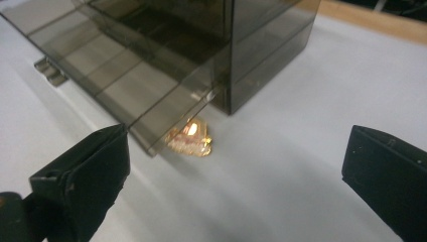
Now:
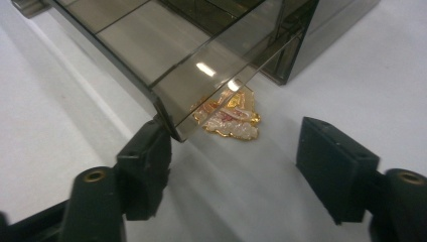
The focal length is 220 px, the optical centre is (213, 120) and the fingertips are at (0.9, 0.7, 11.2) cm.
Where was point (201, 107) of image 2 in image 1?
[169, 133]
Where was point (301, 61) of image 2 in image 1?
[241, 97]
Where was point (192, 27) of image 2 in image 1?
[168, 79]
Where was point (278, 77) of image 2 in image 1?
[225, 110]
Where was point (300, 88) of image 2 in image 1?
[242, 116]
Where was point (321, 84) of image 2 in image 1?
[258, 112]
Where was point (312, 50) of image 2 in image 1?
[253, 87]
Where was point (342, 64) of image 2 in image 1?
[275, 96]
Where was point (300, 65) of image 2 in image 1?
[241, 100]
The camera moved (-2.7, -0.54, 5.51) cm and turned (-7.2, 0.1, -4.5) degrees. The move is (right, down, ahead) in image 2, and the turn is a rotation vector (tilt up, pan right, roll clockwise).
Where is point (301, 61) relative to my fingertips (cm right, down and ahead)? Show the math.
In image 1: (241, 97)
Lens distortion: small
Without the rotation = (241, 97) rotated by (7.2, -0.1, 4.5) degrees = (244, 71)
Parallax in x = 244 - 301 = -57 px
Pixels from centre = 244 - 213 = 31 px
Depth = (focal length * move right - pixels from centre * move ahead) / parallax = (220 * (-2.7) - 31 * 5.51) / (-57) = (-594 - 170.81) / (-57) = -764.81 / (-57) = 13.4 cm
Right of the camera = (x - centre x) * depth / focal length = (301 - 213) * 13.4 / 220 = 5.4 cm
Down from the camera = (y - centre y) * depth / focal length = (61 - 120) * 13.4 / 220 = -3.6 cm
Offset = (right, down, depth) - fingertips = (5.4, -3.6, 13.4) - (0.9, 0.7, 11.2) = (4.5, -4.3, 2.2) cm
Would the fingertips close on that exact spot? no
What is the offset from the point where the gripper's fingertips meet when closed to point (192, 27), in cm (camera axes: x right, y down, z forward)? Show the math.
In image 1: (168, 79)
Lens distortion: small
Without the rotation = (168, 79) rotated by (7.2, -0.1, 4.5) degrees = (171, 46)
Parallax in x = 171 - 192 = -21 px
Pixels from centre = 171 - 213 = -42 px
Depth = (focal length * move right - pixels from centre * move ahead) / parallax = (220 * (-2.7) - (-42) * 5.51) / (-21) = (-594 - (-231.42)) / (-21) = -362.58 / (-21) = 17.3 cm
Right of the camera = (x - centre x) * depth / focal length = (192 - 213) * 17.3 / 220 = -1.7 cm
Down from the camera = (y - centre y) * depth / focal length = (27 - 120) * 17.3 / 220 = -7.3 cm
Offset = (right, down, depth) - fingertips = (-1.7, -7.3, 17.3) - (0.9, 0.7, 11.2) = (-2.6, -8.0, 6.1) cm
Would the fingertips close on that exact spot? no
